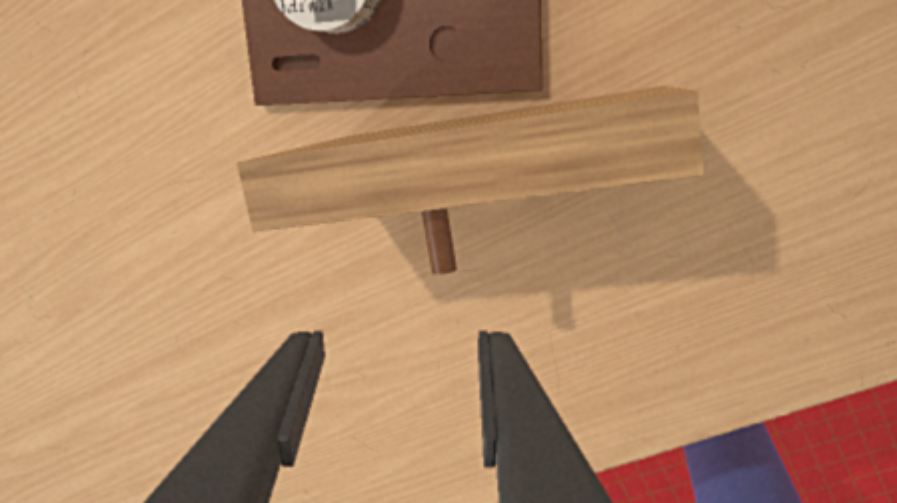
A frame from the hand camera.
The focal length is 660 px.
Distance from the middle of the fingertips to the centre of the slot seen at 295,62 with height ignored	0.135 m
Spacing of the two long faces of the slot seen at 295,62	0.007 m
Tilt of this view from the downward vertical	19 degrees
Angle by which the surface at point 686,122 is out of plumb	90 degrees
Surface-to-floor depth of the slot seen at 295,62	0.006 m
